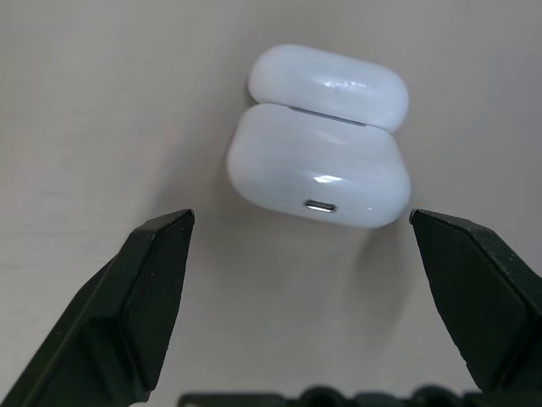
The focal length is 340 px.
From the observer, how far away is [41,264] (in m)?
0.103

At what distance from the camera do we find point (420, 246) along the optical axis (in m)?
0.096

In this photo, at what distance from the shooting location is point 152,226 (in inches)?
3.12

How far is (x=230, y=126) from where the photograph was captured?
10.6 centimetres

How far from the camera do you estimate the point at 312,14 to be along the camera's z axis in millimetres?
108

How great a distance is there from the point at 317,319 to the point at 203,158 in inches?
2.46

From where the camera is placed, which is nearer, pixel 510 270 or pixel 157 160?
pixel 510 270

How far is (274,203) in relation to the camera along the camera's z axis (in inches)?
3.57

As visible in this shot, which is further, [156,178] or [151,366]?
[156,178]

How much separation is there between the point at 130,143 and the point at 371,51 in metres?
0.084

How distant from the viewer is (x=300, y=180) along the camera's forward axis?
0.087 metres

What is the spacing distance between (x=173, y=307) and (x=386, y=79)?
0.087m

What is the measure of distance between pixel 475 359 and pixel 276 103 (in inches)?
3.23

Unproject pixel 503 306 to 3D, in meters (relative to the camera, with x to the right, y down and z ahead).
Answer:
(0.045, 0.020, 0.064)

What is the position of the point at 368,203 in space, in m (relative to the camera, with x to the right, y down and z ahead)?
(0.026, 0.000, 0.089)

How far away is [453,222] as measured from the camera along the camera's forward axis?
83 mm

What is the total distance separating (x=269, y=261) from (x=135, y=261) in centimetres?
4.7

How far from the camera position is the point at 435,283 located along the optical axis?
8.7 cm

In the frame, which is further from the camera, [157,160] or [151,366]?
[157,160]

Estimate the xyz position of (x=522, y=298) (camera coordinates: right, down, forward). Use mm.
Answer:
(46, 17, 60)
